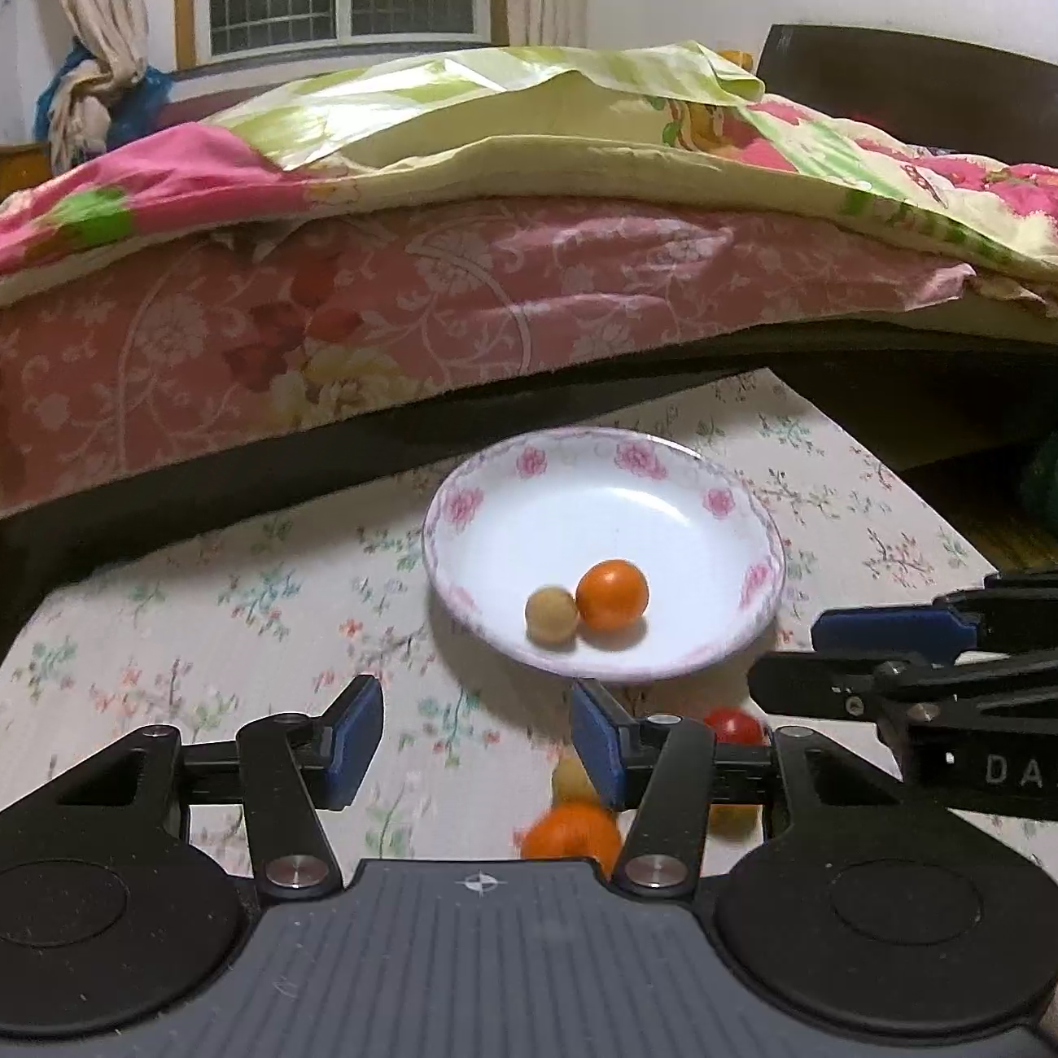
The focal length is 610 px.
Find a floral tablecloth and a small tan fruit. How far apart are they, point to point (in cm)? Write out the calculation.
Floral tablecloth: pixel (197, 634), depth: about 29.3 cm
Small tan fruit: pixel (551, 617), depth: about 26.7 cm
Offset across the image: about 18.0 cm
Depth offset = 29.3 - 26.7 = 2.6 cm
Straight-line distance = sqrt(offset across the image^2 + depth offset^2) = sqrt(18.0^2 + 2.6^2) = 18.2 cm
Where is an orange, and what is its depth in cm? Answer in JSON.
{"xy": [568, 831], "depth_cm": 19.0}
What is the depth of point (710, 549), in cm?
31.5
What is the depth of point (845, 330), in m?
0.435
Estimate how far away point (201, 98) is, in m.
1.906
